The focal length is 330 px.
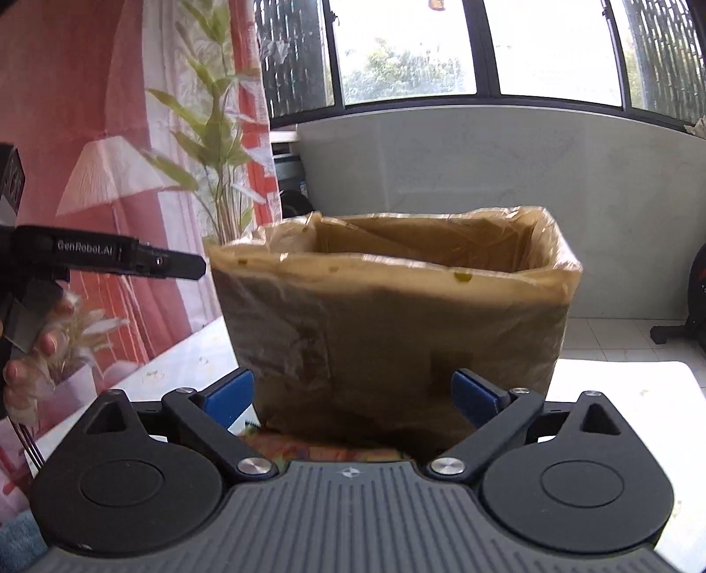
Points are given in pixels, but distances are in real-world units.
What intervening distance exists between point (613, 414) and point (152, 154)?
717 millimetres

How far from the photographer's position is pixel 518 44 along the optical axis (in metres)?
1.058

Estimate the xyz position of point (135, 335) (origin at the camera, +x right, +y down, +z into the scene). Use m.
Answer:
(-0.422, 0.085, 0.540)

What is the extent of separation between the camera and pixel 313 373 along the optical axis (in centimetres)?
27.4

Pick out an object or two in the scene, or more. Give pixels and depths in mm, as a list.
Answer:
- box (389, 316): 212 mm

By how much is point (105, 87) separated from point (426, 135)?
1.217 m

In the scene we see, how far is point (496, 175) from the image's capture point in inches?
49.09

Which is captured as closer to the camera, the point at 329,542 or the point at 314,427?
the point at 329,542

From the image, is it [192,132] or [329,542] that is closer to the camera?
[329,542]

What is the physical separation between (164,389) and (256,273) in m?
0.347

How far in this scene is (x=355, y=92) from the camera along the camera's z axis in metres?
1.416

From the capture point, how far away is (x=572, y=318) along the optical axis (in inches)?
53.73

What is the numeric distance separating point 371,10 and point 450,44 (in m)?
0.433

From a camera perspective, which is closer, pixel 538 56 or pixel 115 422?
pixel 115 422

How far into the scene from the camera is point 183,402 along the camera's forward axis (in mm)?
80

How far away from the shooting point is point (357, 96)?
1.423m

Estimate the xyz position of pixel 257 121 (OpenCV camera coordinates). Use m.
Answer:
(-0.250, -0.452, 0.766)

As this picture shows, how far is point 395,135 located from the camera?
1.322 m
